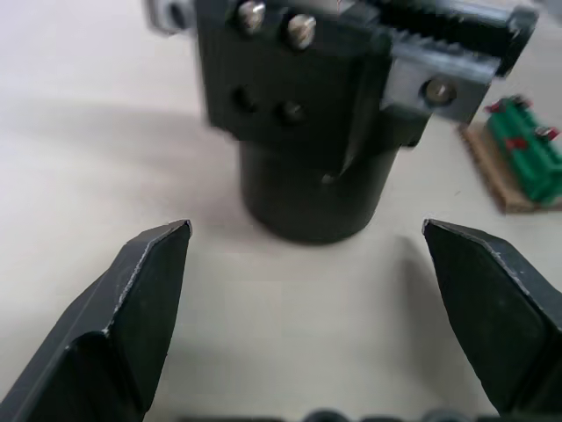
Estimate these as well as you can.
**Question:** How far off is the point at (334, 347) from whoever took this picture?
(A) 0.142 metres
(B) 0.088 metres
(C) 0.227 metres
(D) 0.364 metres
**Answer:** (B)

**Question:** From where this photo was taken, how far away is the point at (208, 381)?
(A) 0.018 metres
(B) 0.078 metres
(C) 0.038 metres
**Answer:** (B)

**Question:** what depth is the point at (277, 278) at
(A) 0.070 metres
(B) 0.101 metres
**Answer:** (B)

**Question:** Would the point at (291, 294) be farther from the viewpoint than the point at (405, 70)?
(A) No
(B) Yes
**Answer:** (B)

